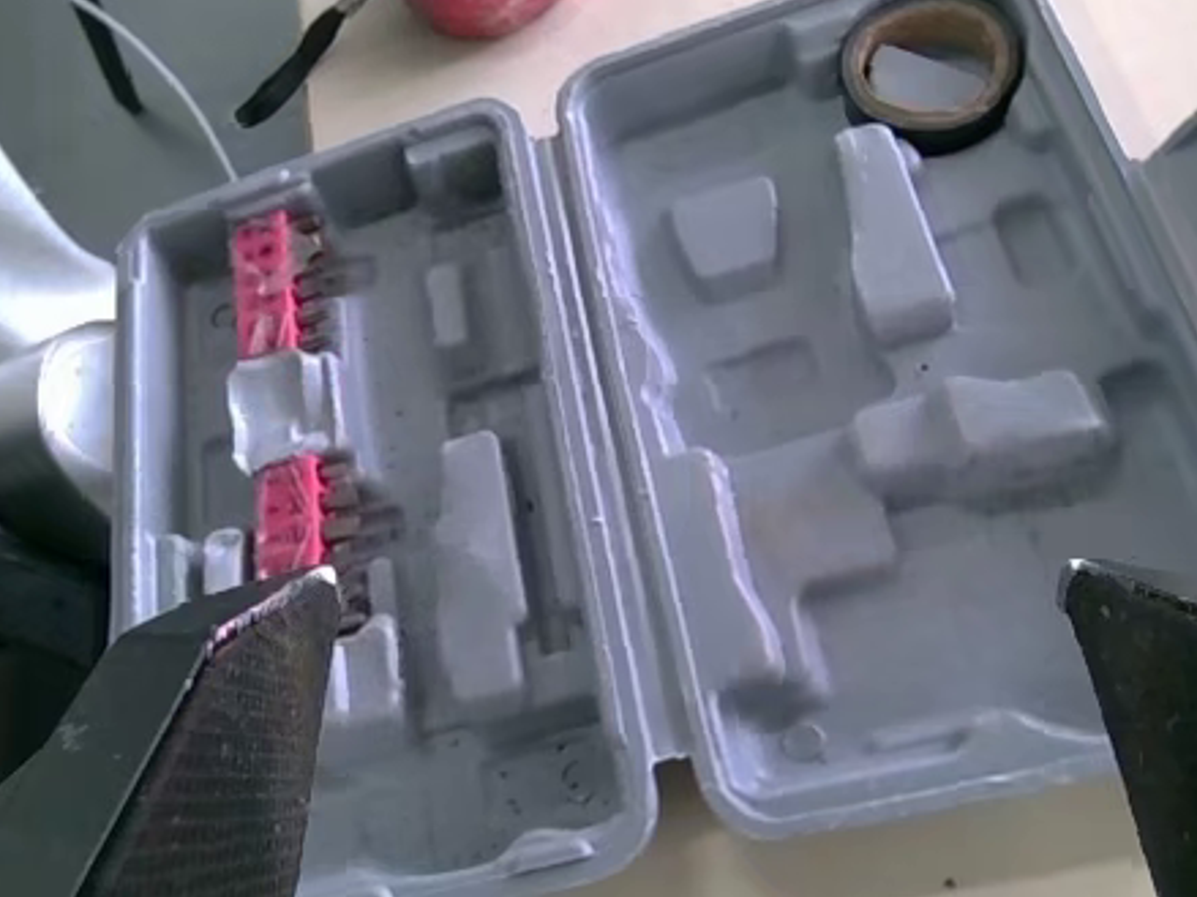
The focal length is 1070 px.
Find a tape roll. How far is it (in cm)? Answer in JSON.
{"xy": [950, 23], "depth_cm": 26.2}
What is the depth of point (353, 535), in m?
0.252
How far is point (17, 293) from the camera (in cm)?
74.2
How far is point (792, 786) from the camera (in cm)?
20.3
